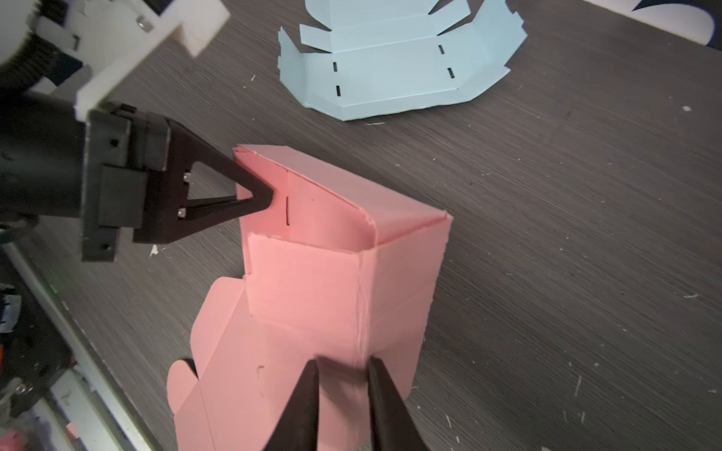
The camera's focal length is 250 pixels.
- How much distance lies between the surface at [134, 36] and the surface at [450, 45], point to point in cm? No need to be exact. Leave out the unit.
= 35
- How far are the surface at [581, 52] and the surface at [331, 416] from each other in cm? No need to be exact. Leave out the unit.
= 47
- Range to the surface at [370, 111] in cm? No need to be exact. Leave out the unit.
= 30
